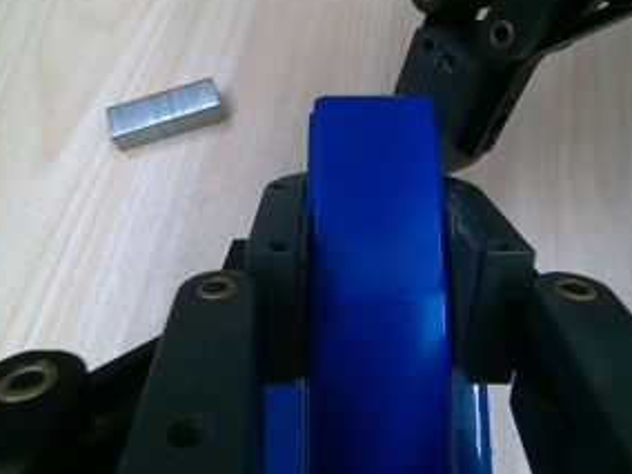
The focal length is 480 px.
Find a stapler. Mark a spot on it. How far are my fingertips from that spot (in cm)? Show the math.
Where the fingertips would meet: at (379, 224), depth ≈ 11.2 cm
Stapler: at (377, 283), depth ≈ 7.3 cm
Ahead = object depth - fingertip depth = 7.3 - 11.2 = -3.9 cm
Right of the fingertips ≈ -0.4 cm
Down from the fingertips ≈ 0.8 cm
Straight-line distance = sqrt(ahead^2 + right^2 + down^2) = sqrt((-3.9)^2 + (-0.4)^2 + 0.8^2) = 4.0 cm
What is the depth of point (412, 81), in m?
0.11
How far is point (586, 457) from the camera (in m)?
0.05
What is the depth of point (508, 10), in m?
0.09
